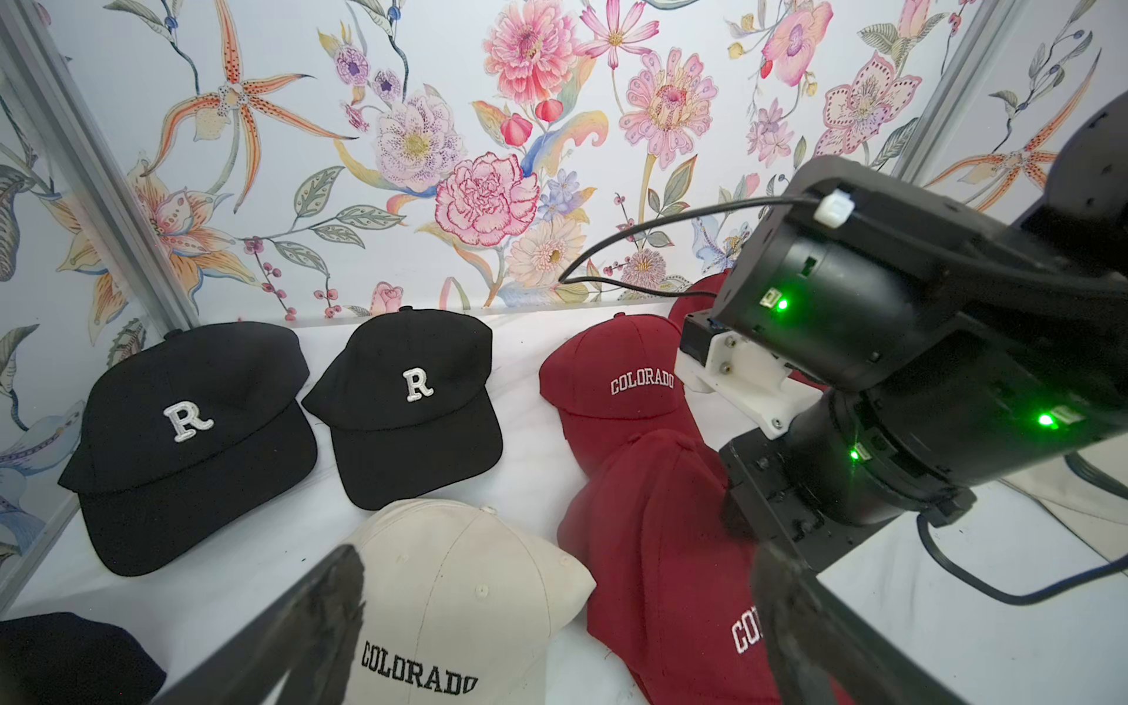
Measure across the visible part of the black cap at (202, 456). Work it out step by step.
Actual size ~ 17.8 cm
Opposite edges: (144, 350), (236, 517)
Size in pixels = sqrt((236 - 144)**2 + (517 - 350)**2) = 191 px
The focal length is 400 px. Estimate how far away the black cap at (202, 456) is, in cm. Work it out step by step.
Distance = focal length * actual size / size in pixels = 400 * 17.8 / 191 = 37.3 cm
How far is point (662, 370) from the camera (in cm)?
45.0
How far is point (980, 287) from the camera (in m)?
0.116
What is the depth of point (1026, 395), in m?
0.117
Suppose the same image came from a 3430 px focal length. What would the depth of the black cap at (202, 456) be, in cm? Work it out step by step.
Distance = focal length * actual size / size in pixels = 3430 * 17.8 / 191 = 319.7 cm
